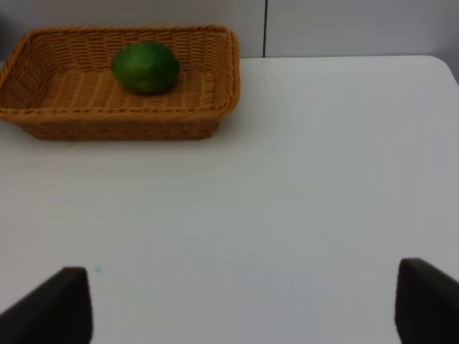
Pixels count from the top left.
The vector from the fruit at [145, 66] to the basket at [122, 127] has a length of 102 millimetres.
The true width of the fruit at [145, 66] is 92 millimetres.
